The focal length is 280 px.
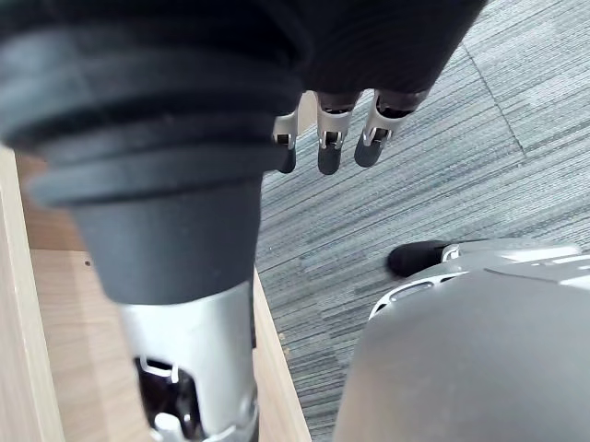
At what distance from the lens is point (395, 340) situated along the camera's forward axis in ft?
0.366

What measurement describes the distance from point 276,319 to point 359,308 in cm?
20.2

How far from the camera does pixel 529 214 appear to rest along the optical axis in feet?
1.646

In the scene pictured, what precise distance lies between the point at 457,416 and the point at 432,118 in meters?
0.642

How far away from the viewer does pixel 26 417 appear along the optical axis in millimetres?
234

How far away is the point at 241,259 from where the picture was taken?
0.063 m

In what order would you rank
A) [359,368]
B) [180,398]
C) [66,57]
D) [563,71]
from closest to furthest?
[66,57], [180,398], [359,368], [563,71]

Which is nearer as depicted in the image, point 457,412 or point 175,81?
point 175,81

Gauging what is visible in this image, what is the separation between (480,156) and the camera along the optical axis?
0.540 metres

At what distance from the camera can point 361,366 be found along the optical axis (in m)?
0.109

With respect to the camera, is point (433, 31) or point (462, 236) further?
point (462, 236)

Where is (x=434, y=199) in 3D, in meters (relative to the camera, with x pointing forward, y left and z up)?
(0.562, -0.299, 0.066)

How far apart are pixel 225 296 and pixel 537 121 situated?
0.697 meters

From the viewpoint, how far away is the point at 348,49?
0.064 meters

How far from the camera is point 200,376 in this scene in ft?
0.197

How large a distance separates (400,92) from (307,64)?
1.66 inches

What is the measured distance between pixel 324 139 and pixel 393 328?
0.106m

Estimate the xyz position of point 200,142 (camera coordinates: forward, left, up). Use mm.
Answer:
(49, 15, 16)

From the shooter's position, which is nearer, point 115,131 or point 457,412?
point 115,131

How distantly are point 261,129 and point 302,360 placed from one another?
2.153 ft

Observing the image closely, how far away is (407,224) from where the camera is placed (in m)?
0.577

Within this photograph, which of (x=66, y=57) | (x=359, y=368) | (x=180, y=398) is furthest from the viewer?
(x=359, y=368)

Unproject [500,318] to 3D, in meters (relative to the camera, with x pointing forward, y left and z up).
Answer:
(0.096, -0.074, -0.030)
